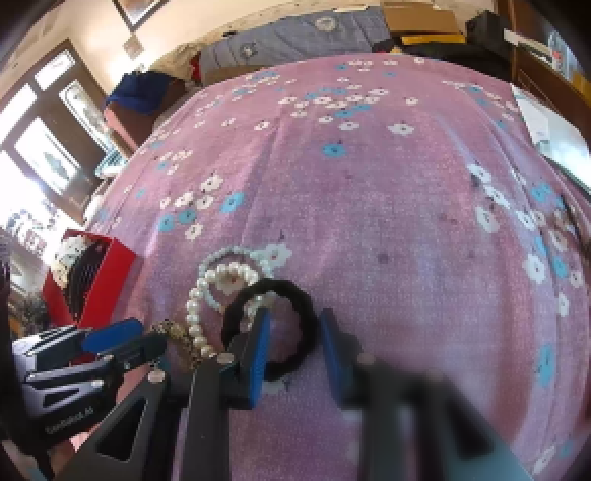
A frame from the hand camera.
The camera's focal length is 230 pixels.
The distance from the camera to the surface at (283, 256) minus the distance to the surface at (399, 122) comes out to -5 centimeters.
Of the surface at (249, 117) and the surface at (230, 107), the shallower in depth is the surface at (249, 117).
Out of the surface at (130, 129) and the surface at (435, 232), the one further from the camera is the surface at (130, 129).
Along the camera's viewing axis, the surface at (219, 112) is 35 centimeters out.
